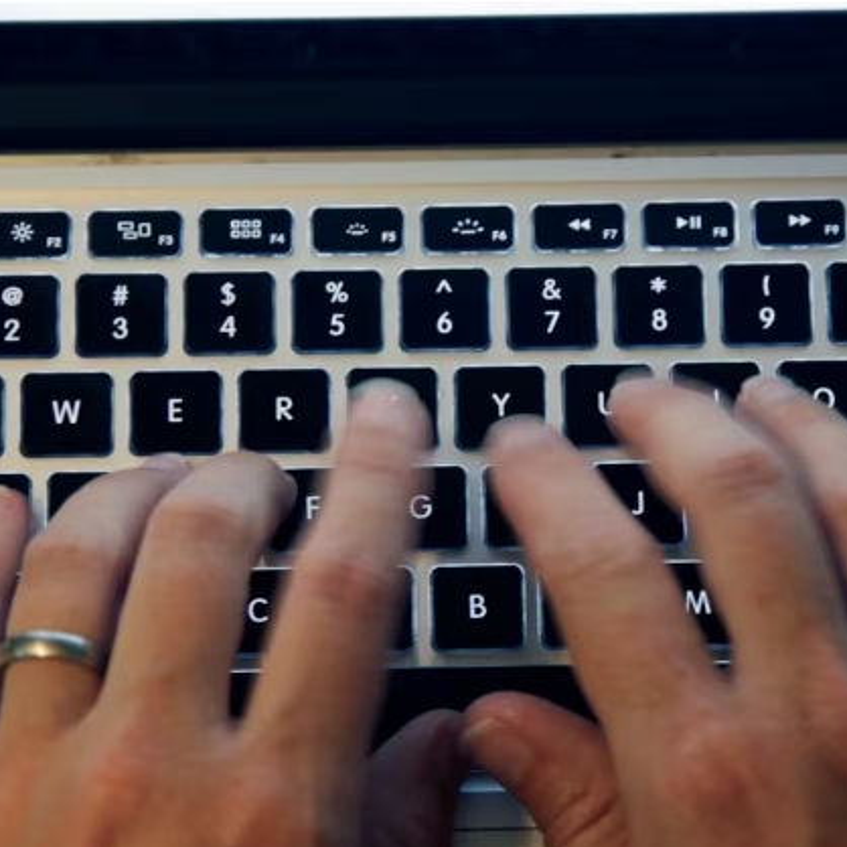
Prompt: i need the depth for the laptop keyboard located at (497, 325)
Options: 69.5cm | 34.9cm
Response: 34.9cm

